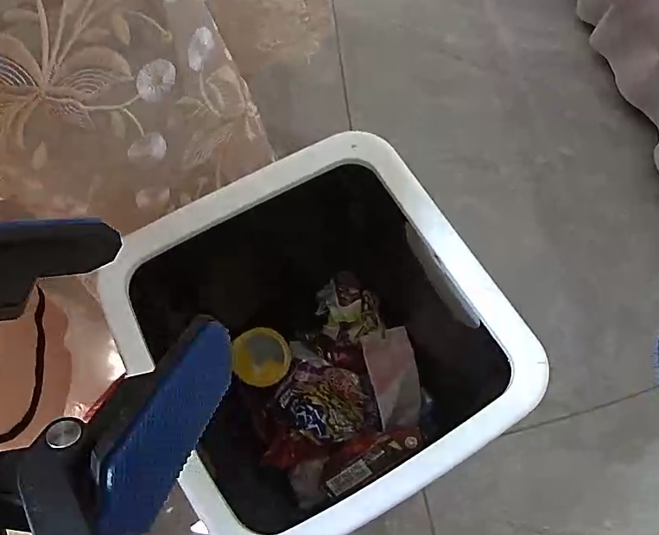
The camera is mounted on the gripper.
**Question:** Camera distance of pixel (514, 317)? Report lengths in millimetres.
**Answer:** 285

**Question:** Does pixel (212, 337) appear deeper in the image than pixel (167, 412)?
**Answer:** yes

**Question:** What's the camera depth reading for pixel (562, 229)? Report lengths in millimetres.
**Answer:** 627

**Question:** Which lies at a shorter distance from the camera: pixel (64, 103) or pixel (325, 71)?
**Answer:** pixel (64, 103)

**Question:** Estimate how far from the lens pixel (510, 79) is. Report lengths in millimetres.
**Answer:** 728

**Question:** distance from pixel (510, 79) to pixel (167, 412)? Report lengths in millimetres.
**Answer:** 764

